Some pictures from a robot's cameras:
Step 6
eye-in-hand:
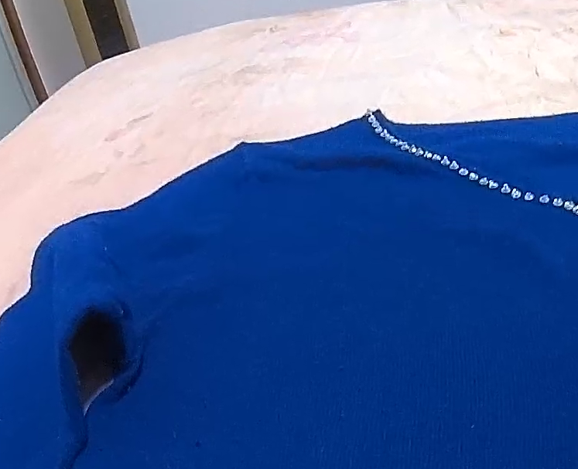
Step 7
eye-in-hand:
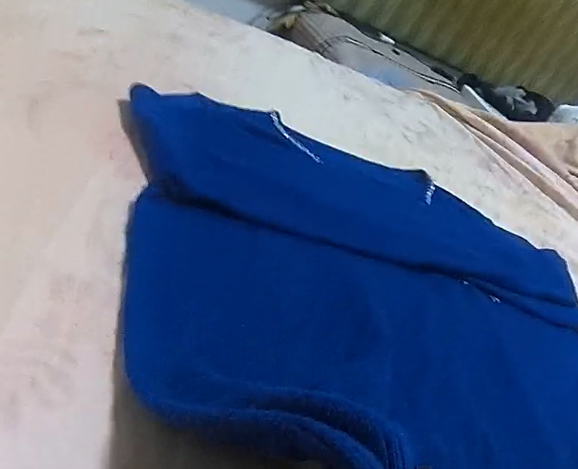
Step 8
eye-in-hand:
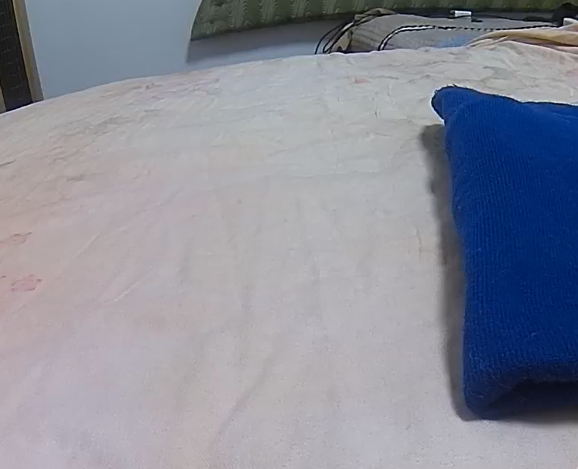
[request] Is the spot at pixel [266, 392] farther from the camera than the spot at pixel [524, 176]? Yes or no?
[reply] no
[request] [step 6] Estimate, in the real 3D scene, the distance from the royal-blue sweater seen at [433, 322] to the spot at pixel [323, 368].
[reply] 4.3 cm
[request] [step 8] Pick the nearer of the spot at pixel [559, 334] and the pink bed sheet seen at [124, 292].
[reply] the spot at pixel [559, 334]
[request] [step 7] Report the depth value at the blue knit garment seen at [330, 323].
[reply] 33.0 cm
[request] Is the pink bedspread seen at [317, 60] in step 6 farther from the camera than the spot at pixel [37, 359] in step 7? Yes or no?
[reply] yes
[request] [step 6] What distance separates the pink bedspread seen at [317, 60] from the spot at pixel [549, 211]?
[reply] 34.0 cm
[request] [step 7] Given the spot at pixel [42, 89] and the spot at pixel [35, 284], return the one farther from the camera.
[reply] the spot at pixel [42, 89]
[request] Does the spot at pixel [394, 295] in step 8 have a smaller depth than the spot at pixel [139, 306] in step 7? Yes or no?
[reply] yes
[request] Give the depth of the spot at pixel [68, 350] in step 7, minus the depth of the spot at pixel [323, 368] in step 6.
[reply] 4.5 cm
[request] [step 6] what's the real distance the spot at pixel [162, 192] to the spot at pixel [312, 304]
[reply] 15.3 cm
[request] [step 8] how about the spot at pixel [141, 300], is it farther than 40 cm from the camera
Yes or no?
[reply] no
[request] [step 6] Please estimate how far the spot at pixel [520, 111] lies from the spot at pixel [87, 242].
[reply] 28.1 cm
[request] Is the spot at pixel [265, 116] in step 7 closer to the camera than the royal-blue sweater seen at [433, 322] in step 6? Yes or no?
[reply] no
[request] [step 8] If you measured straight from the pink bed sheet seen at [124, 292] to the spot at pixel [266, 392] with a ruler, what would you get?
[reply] 10.1 cm
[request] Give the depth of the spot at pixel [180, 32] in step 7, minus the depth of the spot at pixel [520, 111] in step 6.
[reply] 35.2 cm
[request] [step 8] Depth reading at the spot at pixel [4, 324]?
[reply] 24.2 cm
